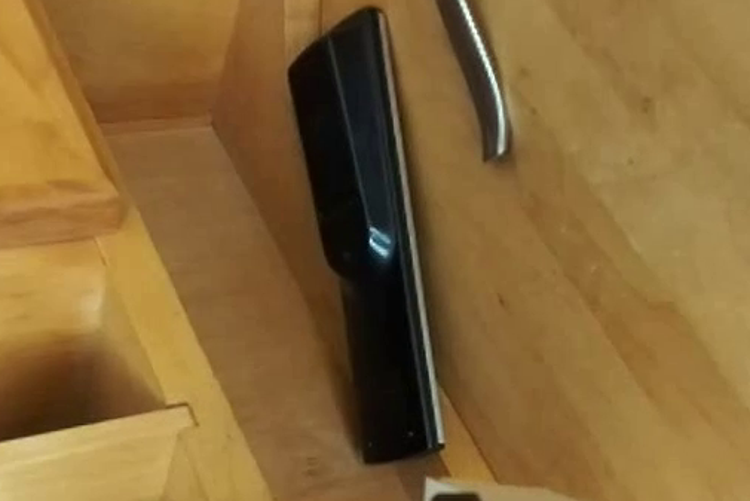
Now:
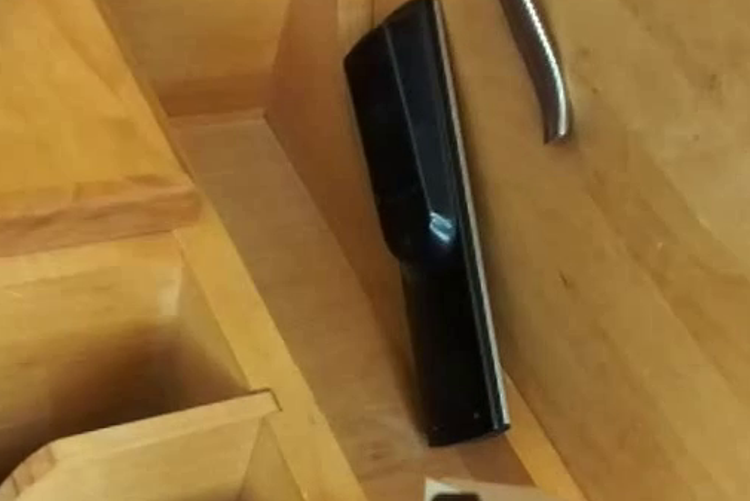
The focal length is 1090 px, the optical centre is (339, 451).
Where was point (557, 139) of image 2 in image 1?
[496, 157]
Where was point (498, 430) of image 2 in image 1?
[432, 449]
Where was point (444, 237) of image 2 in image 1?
[383, 252]
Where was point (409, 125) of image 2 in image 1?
[349, 139]
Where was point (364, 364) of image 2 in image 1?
[302, 379]
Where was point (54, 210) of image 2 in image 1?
out of view
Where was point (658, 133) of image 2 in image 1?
[593, 155]
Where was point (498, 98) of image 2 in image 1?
[439, 115]
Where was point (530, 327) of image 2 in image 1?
[467, 346]
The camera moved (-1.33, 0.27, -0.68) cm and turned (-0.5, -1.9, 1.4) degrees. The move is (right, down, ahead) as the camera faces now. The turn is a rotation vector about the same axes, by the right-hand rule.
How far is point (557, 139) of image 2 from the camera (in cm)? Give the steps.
In image 1: (496, 157)
Lens distortion: small
Corrected for the turn = (496, 157) rotated by (0.5, 1.9, -1.4) degrees = (526, 141)
Parallax in x = 526 - 557 = -31 px
Pixels from centre = 526 - 339 = 187 px
Depth = (focal length · move right - pixels from centre · move ahead) / parallax = (1090 · (-1.33) - 187 · (-0.68)) / (-31) = (-1449.7 - (-127.16)) / (-31) = -1322.54 / (-31) = 42.7 cm
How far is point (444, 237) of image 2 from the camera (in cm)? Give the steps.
In image 1: (383, 252)
Lens distortion: small
Corrected for the turn = (383, 252) rotated by (0.5, 1.9, -1.4) degrees = (414, 240)
Parallax in x = 414 - 444 = -30 px
Pixels from centre = 414 - 339 = 75 px
Depth = (focal length · move right - pixels from centre · move ahead) / parallax = (1090 · (-1.33) - 75 · (-0.68)) / (-30) = (-1449.7 - (-51)) / (-30) = -1398.7 / (-30) = 46.6 cm
